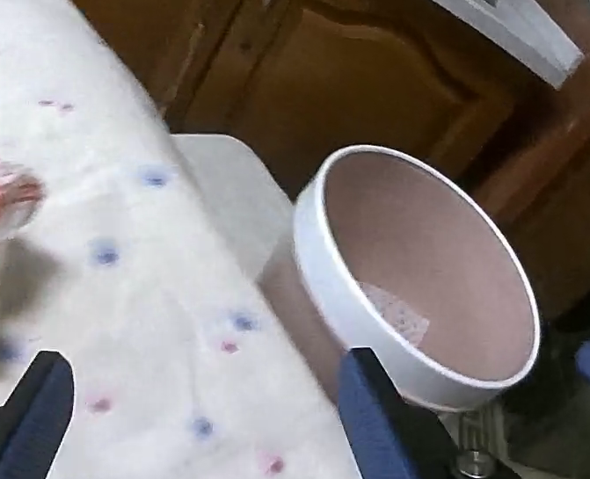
How far from the camera would you say the point at (172, 129) is in metres? Answer: 0.87 m
How far do you reckon the point at (198, 25) is from the point at (211, 478) in metres? Answer: 0.69 m
Quick one: depth of the point at (510, 3) in metres? Answer: 0.86 m
Find out if the point at (198, 25) is farther than 2 m from the camera
(Y/N) Answer: N
If I'm looking through this camera, how far away is the point at (211, 478) in metres? Answer: 0.21 m
Order the point at (68, 169) and the point at (112, 410) by distance to the camera: which is closest? Answer: the point at (112, 410)
